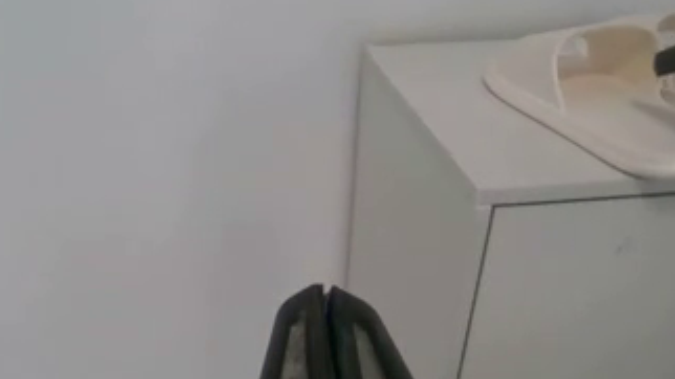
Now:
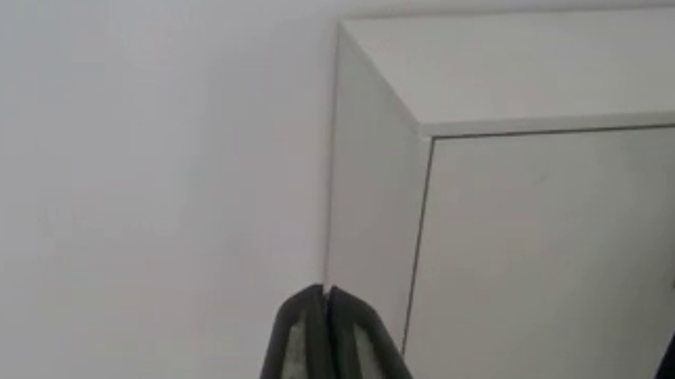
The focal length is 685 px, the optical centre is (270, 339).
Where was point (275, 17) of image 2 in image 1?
[289, 43]
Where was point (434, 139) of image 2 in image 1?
[495, 207]
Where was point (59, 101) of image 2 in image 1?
[43, 139]
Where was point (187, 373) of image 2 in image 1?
out of view
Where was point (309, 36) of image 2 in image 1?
[327, 64]
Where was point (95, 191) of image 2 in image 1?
[85, 237]
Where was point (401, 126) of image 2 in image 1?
[447, 184]
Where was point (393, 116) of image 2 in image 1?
[435, 168]
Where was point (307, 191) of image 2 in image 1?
[323, 234]
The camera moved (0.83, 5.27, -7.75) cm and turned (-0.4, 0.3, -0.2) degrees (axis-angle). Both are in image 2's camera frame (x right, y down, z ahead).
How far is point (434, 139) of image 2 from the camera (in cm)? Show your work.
Same point in image 1: (495, 207)
Lens distortion: small
Without the rotation = (495, 207) rotated by (0.4, -0.3, 0.2) degrees = (492, 203)
Parallax in y = 203 - 139 = 64 px
Pixels from centre = 203 - 339 = -136 px
Depth = (focal length · move down - pixels from centre · move ahead) / parallax = (685 · 5.27 - (-136) · (-7.75)) / 64 = (3609.95 - 1054) / 64 = 2555.95 / 64 = 39.9 cm
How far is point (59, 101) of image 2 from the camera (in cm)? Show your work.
Same point in image 1: (43, 139)
Lens distortion: small
Without the rotation = (43, 139) rotated by (0.4, -0.3, 0.2) degrees = (39, 133)
Parallax in y = 133 - 101 = 32 px
Pixels from centre = 133 - 339 = -206 px
Depth = (focal length · move down - pixels from centre · move ahead) / parallax = (685 · 5.27 - (-206) · (-7.75)) / 32 = (3609.95 - 1596.5) / 32 = 2013.45 / 32 = 62.9 cm
